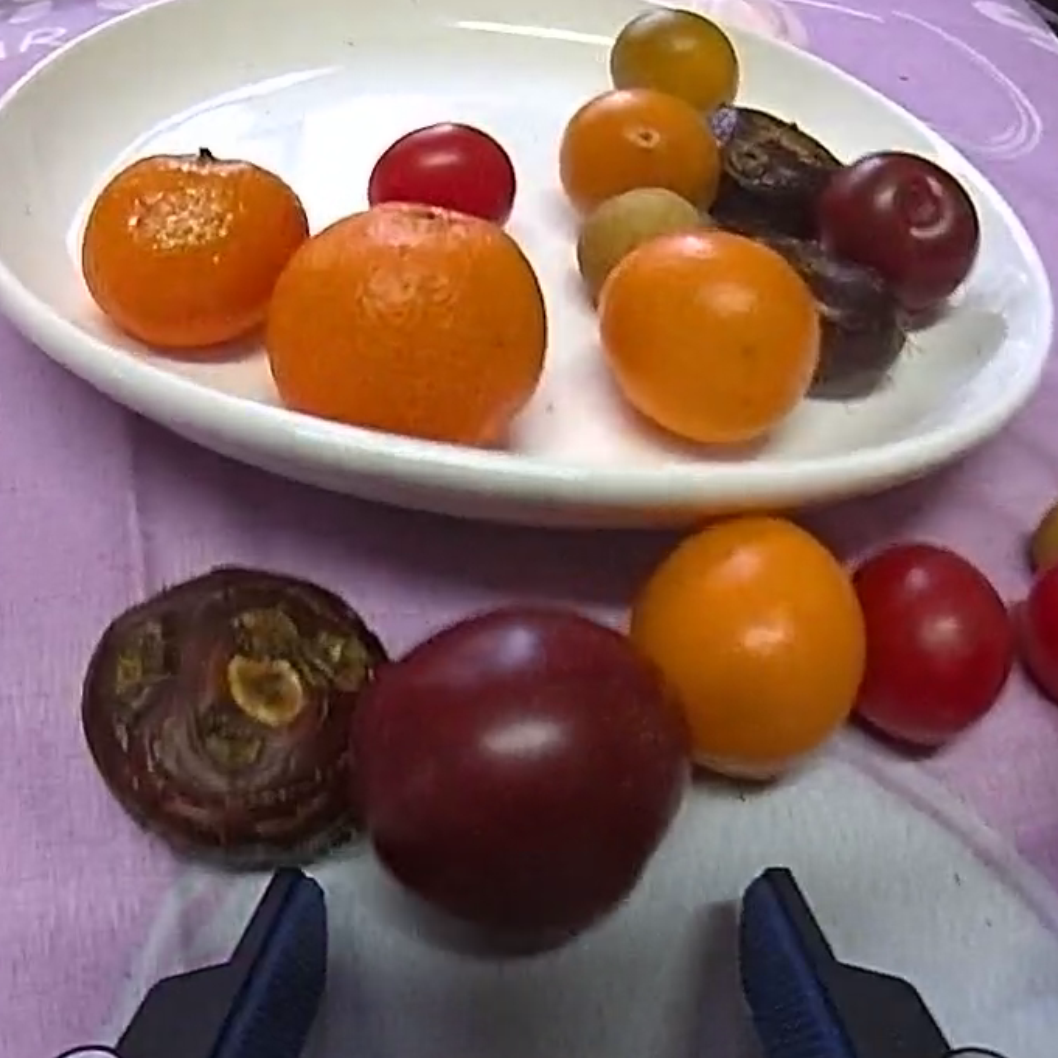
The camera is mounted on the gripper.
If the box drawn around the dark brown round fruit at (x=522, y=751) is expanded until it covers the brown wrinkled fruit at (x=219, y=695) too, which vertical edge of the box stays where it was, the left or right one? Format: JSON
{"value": "right"}
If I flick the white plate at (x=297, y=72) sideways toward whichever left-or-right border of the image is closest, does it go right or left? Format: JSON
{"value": "left"}
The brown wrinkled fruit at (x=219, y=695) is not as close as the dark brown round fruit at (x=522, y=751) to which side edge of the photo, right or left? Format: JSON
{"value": "right"}
